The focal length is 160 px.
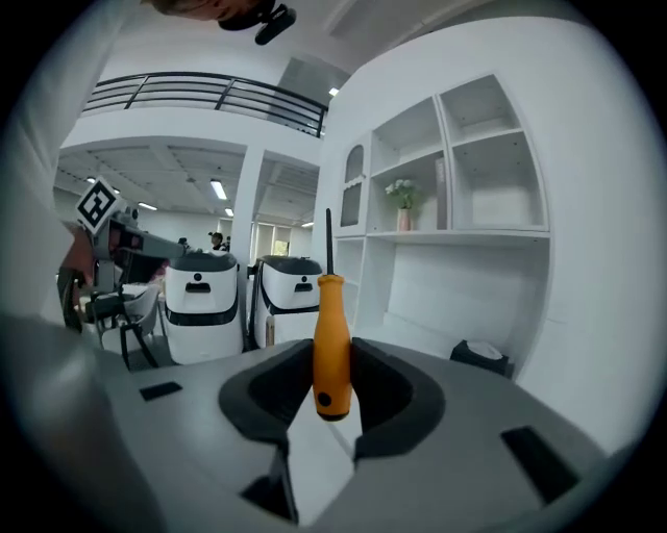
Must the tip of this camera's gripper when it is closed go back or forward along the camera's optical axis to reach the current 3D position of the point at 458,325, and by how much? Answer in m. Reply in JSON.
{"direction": "forward", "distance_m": 0.440}

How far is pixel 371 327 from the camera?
84.1 centimetres

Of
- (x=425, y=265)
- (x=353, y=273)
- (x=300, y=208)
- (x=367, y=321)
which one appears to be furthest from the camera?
(x=300, y=208)

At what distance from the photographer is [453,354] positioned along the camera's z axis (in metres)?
0.43

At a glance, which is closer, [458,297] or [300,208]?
[458,297]

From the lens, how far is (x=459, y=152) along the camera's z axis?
39.4cm

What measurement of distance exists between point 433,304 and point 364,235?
472 mm

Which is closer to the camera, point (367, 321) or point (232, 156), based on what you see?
point (367, 321)

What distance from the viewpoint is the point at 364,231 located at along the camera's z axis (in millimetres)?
750

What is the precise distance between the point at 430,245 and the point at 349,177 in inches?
23.94

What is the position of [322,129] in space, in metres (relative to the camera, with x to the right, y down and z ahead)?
(-0.164, -2.092, 2.002)

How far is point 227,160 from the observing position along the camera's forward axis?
2.00 m

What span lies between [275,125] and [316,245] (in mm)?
1632

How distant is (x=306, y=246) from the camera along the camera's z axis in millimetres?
6685

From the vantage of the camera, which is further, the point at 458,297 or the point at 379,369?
the point at 458,297

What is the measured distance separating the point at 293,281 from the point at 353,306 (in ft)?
1.64

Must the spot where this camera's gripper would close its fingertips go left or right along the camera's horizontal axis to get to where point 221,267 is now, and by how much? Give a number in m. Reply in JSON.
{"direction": "left", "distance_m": 0.751}

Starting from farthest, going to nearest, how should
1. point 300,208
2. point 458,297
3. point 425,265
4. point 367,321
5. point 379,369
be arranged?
point 300,208 → point 367,321 → point 425,265 → point 458,297 → point 379,369

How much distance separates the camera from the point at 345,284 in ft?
3.40

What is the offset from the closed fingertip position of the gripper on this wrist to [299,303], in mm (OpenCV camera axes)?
(-266, 269, 1140)

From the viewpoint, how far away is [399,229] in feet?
2.29

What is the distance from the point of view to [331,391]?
92mm

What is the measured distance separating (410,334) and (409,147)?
108.3 cm

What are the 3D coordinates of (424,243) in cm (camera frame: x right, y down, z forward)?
(43.4, -10.0, 68.2)

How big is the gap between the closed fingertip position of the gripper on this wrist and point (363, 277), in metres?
0.68

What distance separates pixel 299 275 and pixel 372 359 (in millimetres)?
1191

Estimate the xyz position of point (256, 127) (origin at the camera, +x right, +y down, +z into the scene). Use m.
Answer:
(-0.917, -1.647, 1.427)
